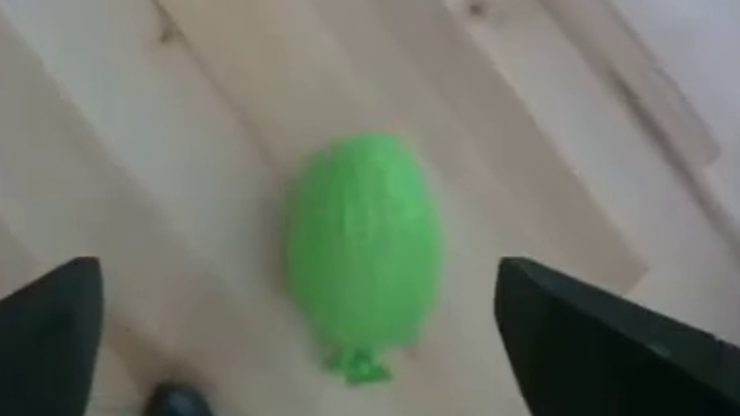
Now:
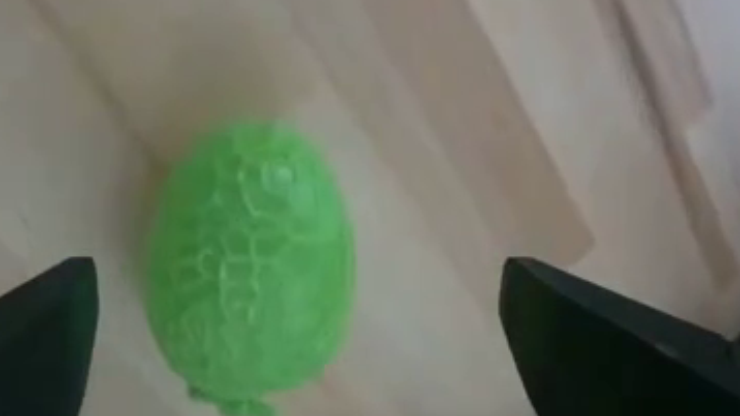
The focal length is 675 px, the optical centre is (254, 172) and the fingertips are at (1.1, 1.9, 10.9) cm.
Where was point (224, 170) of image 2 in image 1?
[338, 156]
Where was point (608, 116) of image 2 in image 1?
[631, 160]
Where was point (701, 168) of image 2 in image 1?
[727, 204]
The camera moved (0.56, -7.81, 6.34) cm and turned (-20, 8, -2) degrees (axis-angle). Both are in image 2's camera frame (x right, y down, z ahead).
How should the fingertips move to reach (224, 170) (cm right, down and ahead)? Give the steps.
In image 1: (338, 156)
Lens distortion: small
Corrected for the turn = (338, 156) rotated by (20, -8, 2) degrees = (250, -90)
Shift in y = -90 - 170 = -260 px
Pixels from centre = -90 - 172 = -262 px
Depth = (focal length * move down - pixels from centre * move ahead) / shift = (675 * (-7.81) - (-262) * 6.34) / (-260) = (-5271.75 - (-1661.08)) / (-260) = -3610.67 / (-260) = 13.9 cm
Right of the camera = (x - centre x) * depth / focal length = (224 - 254) * 13.9 / 675 = -0.6 cm
Down from the camera = (y - centre y) * depth / focal length = (170 - 172) * 13.9 / 675 = 0.0 cm
Offset = (right, down, depth) - fingertips = (-0.6, 0.0, 13.9) - (1.1, 1.9, 10.9) = (-1.7, -1.9, 3.0) cm
Is that point where the fingertips would close? no
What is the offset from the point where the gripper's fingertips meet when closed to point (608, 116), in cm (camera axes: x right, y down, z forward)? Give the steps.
In image 1: (631, 160)
Lens distortion: small
Corrected for the turn = (631, 160) rotated by (20, -8, 2) degrees = (539, -66)
Shift in y = -66 - 116 = -182 px
Pixels from centre = -66 - 172 = -238 px
Depth = (focal length * move down - pixels from centre * move ahead) / shift = (675 * (-7.81) - (-238) * 6.34) / (-182) = (-5271.75 - (-1508.92)) / (-182) = -3762.83 / (-182) = 20.7 cm
Right of the camera = (x - centre x) * depth / focal length = (608 - 254) * 20.7 / 675 = 10.9 cm
Down from the camera = (y - centre y) * depth / focal length = (116 - 172) * 20.7 / 675 = -1.7 cm
Offset = (right, down, depth) - fingertips = (10.9, -1.7, 20.7) - (1.1, 1.9, 10.9) = (9.8, -3.6, 9.8) cm
Is that point where the fingertips would close? no
